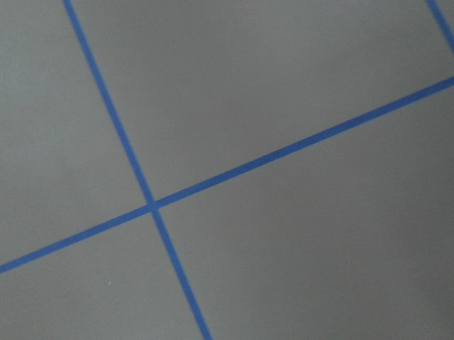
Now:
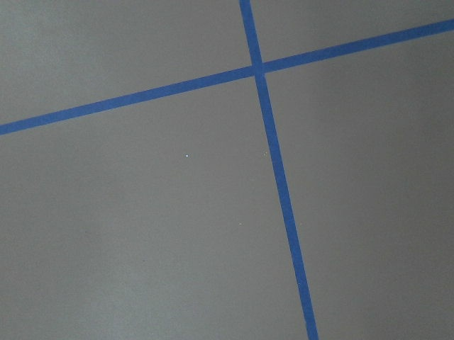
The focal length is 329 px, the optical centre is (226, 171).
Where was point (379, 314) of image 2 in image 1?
out of view
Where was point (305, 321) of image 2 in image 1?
out of view
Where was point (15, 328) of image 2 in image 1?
out of view
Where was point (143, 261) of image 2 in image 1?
out of view
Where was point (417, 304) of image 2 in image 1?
out of view
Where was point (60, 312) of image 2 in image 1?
out of view
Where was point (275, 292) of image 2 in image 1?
out of view
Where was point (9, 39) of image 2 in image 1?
out of view
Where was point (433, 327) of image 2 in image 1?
out of view
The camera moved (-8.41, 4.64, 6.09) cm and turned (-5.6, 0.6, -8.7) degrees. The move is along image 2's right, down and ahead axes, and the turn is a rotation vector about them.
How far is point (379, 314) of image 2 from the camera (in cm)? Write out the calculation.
Match in image 1: out of view, so can't triangulate
Estimated depth ~ 32.4 cm
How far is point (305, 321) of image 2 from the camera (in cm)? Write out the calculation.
Match in image 1: out of view, so can't triangulate
Estimated depth ~ 33.1 cm
